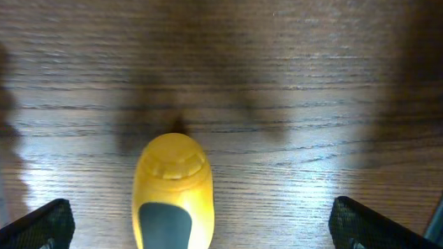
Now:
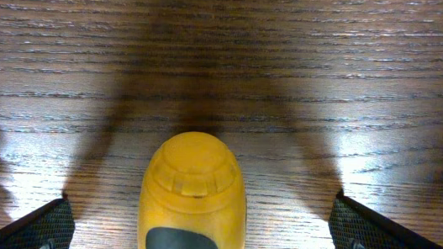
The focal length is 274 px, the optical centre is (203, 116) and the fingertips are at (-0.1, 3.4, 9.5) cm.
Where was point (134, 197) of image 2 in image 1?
[128, 186]
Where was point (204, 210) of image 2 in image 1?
[179, 189]
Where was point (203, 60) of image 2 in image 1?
[179, 79]
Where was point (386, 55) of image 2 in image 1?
[317, 72]
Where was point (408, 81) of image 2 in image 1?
[335, 91]
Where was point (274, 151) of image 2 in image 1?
[238, 147]
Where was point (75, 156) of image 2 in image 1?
[81, 155]
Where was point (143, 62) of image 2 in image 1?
[134, 81]
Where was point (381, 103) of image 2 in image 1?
[317, 108]
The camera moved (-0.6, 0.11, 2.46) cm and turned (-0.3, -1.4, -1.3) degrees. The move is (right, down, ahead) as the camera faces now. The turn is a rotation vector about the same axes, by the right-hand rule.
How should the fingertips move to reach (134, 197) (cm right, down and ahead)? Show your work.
Same point in image 1: (128, 186)
Lens distortion: small
Without the rotation = (128, 186) rotated by (0.3, 1.4, 1.3) degrees = (134, 182)
Parallax in y = 182 - 197 = -15 px
Pixels from centre = 182 - 116 = 66 px
Depth = (focal length * move down - pixels from centre * move ahead) / parallax = (274 * 0.11 - 66 * 2.46) / (-15) = (30.14 - 162.36) / (-15) = -132.22 / (-15) = 8.8 cm
Right of the camera = (x - centre x) * depth / focal length = (134 - 203) * 8.8 / 274 = -2.2 cm
Down from the camera = (y - centre y) * depth / focal length = (197 - 116) * 8.8 / 274 = 2.6 cm
From the fingertips = (right, down, depth) - fingertips = (-2.2, 2.6, 8.8) - (-0.1, 3.4, 9.5) = (-2.1, -0.8, -0.7) cm
Between the fingers? maybe
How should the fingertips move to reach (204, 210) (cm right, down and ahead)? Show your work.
Same point in image 1: (179, 189)
Lens distortion: small
Without the rotation = (179, 189) rotated by (0.3, 1.4, 1.3) degrees = (184, 187)
Parallax in y = 187 - 210 = -23 px
Pixels from centre = 187 - 116 = 71 px
Depth = (focal length * move down - pixels from centre * move ahead) / parallax = (274 * 0.11 - 71 * 2.46) / (-23) = (30.14 - 174.66) / (-23) = -144.52 / (-23) = 6.3 cm
Right of the camera = (x - centre x) * depth / focal length = (204 - 203) * 6.3 / 274 = 0.0 cm
Down from the camera = (y - centre y) * depth / focal length = (210 - 116) * 6.3 / 274 = 2.2 cm
From the fingertips = (right, down, depth) - fingertips = (0.0, 2.2, 6.3) - (-0.1, 3.4, 9.5) = (0.1, -1.2, -3.2) cm
Between the fingers? no
